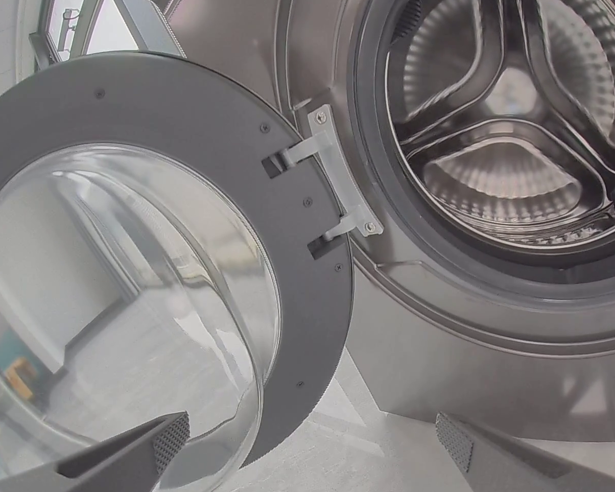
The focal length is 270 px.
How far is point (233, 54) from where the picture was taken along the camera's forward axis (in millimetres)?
223

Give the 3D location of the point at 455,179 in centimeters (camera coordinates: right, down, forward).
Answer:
(26.2, -12.4, 43.4)

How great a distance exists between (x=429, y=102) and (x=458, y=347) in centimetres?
39.2

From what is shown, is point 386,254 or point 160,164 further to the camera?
point 386,254

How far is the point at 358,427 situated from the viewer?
17.95 inches

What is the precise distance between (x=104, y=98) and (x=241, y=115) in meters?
0.10

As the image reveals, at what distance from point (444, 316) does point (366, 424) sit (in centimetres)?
34.7

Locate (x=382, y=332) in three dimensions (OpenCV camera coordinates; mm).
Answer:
(98, 111, 323)

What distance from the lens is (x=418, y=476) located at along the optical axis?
0.32 meters

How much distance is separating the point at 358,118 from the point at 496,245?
19.1cm

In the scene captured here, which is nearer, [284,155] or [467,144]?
[284,155]

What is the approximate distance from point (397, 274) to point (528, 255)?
5.49 inches

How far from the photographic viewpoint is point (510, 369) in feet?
0.79

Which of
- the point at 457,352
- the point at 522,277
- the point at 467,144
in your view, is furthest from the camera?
the point at 467,144

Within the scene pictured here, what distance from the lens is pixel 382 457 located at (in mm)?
378

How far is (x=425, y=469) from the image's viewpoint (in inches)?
12.79

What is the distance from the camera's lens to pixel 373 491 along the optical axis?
1.068 ft

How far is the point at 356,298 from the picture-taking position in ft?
1.03

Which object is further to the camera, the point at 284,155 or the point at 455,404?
the point at 455,404

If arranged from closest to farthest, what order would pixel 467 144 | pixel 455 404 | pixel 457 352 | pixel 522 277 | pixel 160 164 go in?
pixel 160 164 → pixel 522 277 → pixel 457 352 → pixel 455 404 → pixel 467 144

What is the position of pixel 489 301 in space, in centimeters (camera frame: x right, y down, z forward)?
(17.5, 4.9, 22.1)

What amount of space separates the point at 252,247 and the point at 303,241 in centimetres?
4.2

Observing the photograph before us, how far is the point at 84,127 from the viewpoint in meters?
0.15
